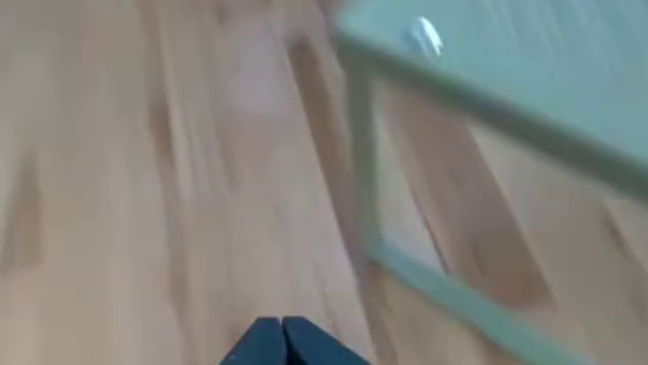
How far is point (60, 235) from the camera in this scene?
13.89 inches

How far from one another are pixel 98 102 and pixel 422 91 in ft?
0.991

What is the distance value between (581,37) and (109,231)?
0.274m

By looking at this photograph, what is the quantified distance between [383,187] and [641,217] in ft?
0.416

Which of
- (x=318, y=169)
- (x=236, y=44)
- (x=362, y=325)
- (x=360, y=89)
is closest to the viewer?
(x=360, y=89)

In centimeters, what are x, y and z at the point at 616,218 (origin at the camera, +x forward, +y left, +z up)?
(31.9, -14.4, -1.9)

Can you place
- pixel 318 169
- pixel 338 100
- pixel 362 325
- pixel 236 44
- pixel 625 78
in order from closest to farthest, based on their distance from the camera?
pixel 625 78 < pixel 362 325 < pixel 318 169 < pixel 338 100 < pixel 236 44

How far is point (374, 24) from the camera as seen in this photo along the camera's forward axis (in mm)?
196

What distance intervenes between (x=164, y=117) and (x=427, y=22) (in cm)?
25.2

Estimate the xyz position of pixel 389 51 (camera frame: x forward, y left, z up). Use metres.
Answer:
(0.189, -0.019, 0.039)

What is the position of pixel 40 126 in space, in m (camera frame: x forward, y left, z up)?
(0.413, 0.209, 0.042)

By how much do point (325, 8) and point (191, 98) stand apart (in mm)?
119

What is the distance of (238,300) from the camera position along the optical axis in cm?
31.4

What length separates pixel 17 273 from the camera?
340 millimetres

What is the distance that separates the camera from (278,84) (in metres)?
0.405

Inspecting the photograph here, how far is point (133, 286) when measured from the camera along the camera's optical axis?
0.326 m

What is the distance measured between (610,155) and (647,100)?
20mm

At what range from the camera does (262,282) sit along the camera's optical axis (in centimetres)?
31.8

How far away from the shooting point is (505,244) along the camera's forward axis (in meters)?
0.317

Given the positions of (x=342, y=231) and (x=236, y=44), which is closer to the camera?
(x=342, y=231)

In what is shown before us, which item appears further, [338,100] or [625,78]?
[338,100]

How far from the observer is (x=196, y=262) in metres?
0.330

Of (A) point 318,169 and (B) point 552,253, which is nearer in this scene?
(B) point 552,253
